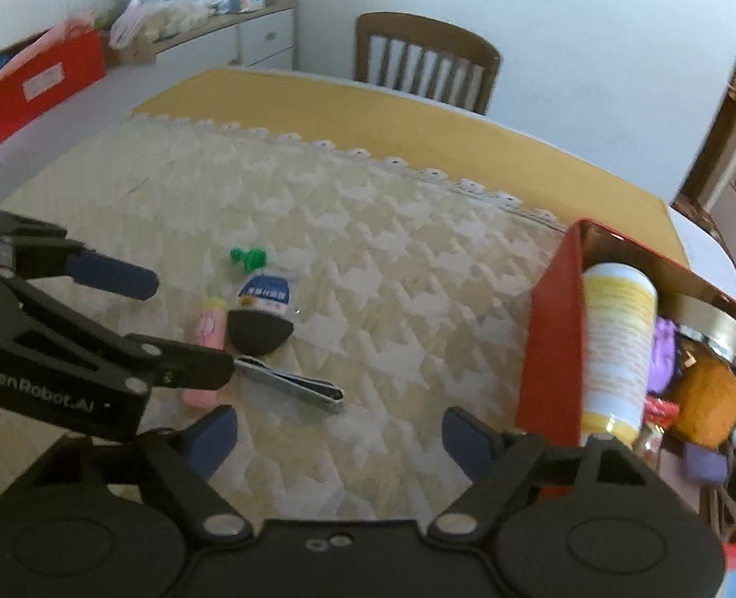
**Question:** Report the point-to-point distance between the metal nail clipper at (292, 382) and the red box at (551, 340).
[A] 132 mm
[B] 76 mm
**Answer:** [A] 132 mm

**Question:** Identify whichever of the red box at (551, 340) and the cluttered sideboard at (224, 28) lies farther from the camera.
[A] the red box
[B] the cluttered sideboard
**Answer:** [B] the cluttered sideboard

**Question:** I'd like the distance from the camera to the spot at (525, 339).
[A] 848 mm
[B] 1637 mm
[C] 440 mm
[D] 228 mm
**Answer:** [D] 228 mm

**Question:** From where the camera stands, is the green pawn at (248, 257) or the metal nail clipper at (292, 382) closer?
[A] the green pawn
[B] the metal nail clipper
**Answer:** [B] the metal nail clipper

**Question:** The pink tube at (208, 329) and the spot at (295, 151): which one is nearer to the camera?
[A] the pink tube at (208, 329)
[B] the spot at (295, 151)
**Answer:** [A] the pink tube at (208, 329)

